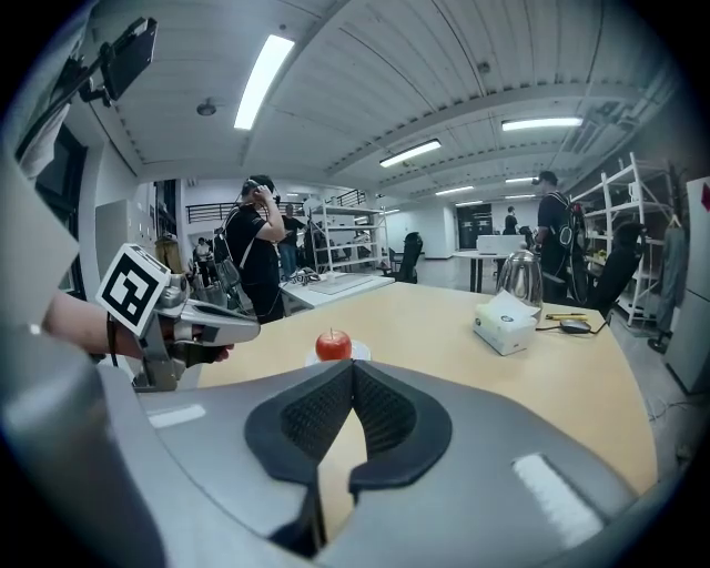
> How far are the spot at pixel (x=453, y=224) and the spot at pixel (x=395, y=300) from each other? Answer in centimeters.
Just about 515.7 cm.
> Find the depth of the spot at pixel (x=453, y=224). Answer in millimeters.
The depth is 4646 mm.
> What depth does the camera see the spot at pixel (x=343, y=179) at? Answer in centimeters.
Roughly 384.1 cm.
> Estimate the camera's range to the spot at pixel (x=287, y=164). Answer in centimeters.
Looks like 292.5 cm.
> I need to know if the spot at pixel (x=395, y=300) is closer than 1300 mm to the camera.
yes
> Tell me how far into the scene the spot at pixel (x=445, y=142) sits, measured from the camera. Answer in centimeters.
Its depth is about 243.6 cm.
